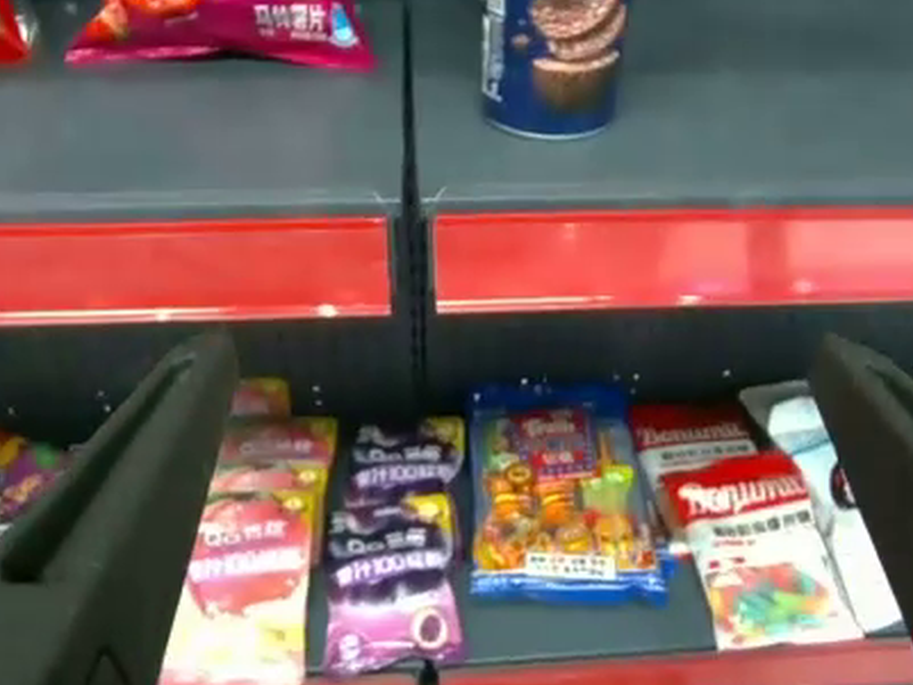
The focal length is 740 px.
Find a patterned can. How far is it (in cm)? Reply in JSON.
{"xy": [556, 10], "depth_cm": 31.7}
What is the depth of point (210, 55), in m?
0.42
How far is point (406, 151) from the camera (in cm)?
35.2
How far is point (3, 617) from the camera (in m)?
0.07
